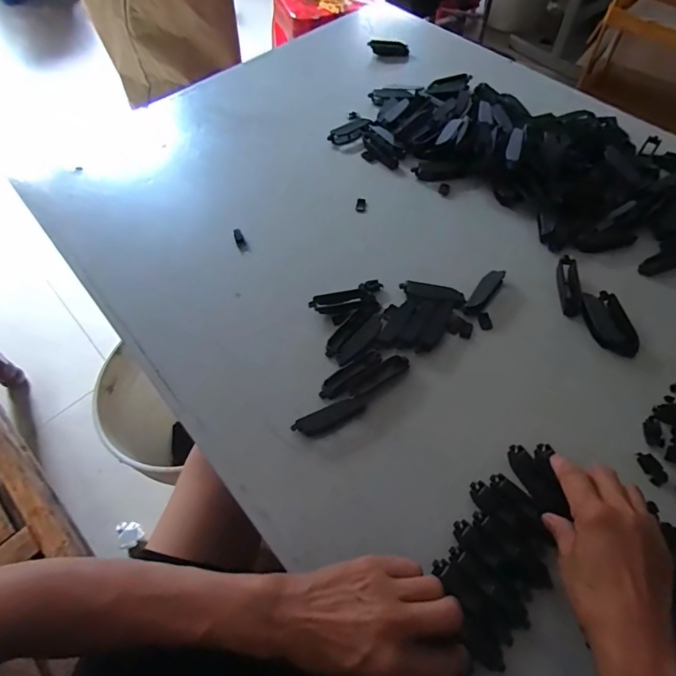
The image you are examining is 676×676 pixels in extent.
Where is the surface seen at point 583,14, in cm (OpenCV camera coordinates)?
(91.3, -120.3, 161.1)

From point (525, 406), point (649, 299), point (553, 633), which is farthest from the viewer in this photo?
point (649, 299)

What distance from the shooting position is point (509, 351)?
1.568ft

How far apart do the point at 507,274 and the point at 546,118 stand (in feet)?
0.954

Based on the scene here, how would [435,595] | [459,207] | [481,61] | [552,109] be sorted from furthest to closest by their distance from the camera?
[481,61] > [552,109] > [459,207] > [435,595]

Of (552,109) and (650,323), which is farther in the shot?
(552,109)

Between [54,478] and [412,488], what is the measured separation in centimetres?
97.0

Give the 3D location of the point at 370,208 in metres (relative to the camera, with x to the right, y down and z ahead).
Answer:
(0.045, -0.180, 0.601)

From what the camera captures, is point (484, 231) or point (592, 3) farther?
point (592, 3)

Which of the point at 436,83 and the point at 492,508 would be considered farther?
the point at 436,83

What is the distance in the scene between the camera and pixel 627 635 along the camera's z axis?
26.2 cm

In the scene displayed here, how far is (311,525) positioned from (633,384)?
0.354 metres

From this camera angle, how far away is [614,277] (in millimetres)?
508

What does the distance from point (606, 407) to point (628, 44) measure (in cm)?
166.8

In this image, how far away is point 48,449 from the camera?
109.2cm

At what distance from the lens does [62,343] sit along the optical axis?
145.8 centimetres

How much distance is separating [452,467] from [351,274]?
0.825 feet

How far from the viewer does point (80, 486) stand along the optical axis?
97.4cm

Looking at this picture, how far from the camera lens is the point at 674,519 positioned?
38.2 centimetres

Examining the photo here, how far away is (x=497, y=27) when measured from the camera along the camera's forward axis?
1.953 m

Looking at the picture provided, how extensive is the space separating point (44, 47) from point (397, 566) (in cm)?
277.7

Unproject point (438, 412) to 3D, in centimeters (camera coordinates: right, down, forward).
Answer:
(10.1, 7.5, 43.6)

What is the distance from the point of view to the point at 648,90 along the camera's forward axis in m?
1.486
